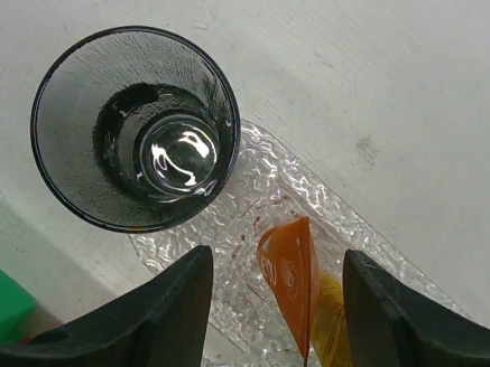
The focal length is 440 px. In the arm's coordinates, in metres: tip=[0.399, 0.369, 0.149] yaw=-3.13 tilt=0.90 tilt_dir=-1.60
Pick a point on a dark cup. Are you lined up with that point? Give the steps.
Dark cup: at (136, 116)
Going straight down, the gripper lands at: (275, 258)
Error right in the picture ≈ -0.073 m
Error up in the picture ≈ 0.068 m
Picture right, in the arm's axes = (cos(yaw), sin(yaw)) = (cos(-3.13), sin(-3.13)) = (-1.000, -0.012)
Picture up, in the arm's axes = (-sin(yaw), cos(yaw)) = (0.012, -1.000)
Move = error right × picture right + error up × picture up = -0.073 × (-1.000, -0.012) + 0.068 × (0.012, -1.000) = (0.074, -0.067) m
Target = tip + move = (0.399, 0.369) + (0.074, -0.067) = (0.473, 0.302) m
Distance to move = √(0.074² + (-0.067)²) = 0.100 m
Lined up (within 0.02 m)? 0.100 ≥ 0.02, so no
